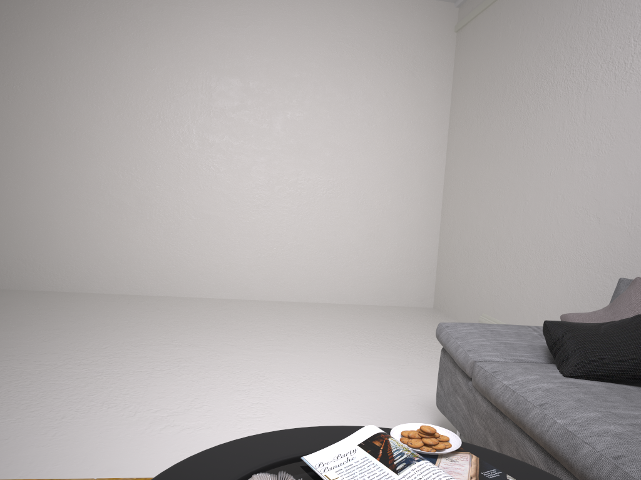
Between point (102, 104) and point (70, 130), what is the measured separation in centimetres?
39

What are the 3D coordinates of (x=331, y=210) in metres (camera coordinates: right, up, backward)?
(-0.12, 0.31, -5.70)

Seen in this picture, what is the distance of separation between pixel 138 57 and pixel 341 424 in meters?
4.23

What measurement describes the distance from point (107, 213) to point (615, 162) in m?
4.39

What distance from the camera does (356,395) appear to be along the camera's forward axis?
2.98 metres

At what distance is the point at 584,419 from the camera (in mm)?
1570

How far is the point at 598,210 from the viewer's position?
3294mm

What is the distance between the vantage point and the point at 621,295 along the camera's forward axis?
2.37 m

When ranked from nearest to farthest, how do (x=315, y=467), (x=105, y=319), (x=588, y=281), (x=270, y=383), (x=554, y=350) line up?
(x=315, y=467), (x=554, y=350), (x=270, y=383), (x=588, y=281), (x=105, y=319)

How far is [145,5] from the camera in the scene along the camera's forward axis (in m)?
5.26

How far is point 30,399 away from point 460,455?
7.19ft

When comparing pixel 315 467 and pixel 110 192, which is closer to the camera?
pixel 315 467

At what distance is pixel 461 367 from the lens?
2233mm

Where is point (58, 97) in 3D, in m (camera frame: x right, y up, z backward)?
(-2.65, 1.34, -5.18)

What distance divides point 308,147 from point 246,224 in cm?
100

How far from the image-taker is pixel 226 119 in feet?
17.9

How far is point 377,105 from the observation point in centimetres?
571

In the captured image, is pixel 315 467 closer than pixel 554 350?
Yes

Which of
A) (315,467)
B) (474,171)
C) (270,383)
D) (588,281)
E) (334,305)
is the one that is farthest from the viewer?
(334,305)

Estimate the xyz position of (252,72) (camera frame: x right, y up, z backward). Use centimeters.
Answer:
(-89, 166, -547)

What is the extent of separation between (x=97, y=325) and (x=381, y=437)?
3.43 metres

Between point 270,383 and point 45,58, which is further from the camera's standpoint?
point 45,58

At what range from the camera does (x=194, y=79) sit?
17.7 ft
